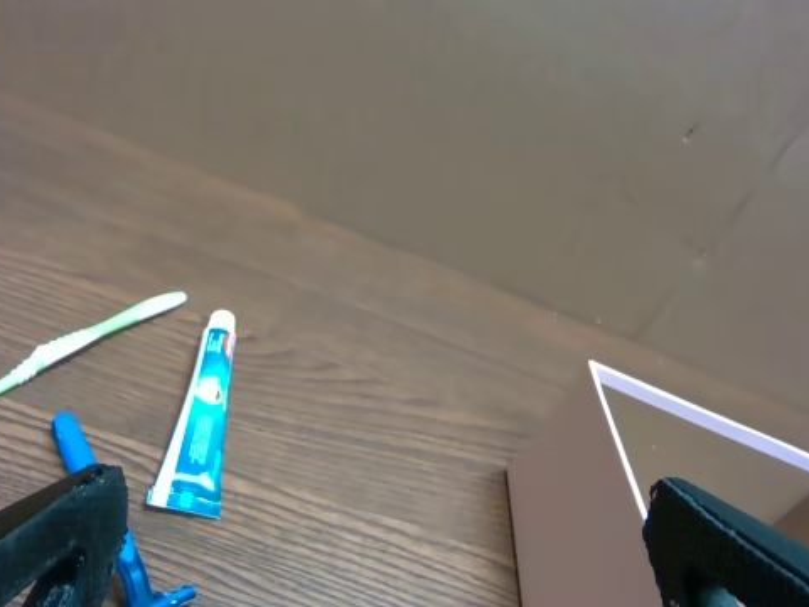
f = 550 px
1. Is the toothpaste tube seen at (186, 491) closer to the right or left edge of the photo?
left
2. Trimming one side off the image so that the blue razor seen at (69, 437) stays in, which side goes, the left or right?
right
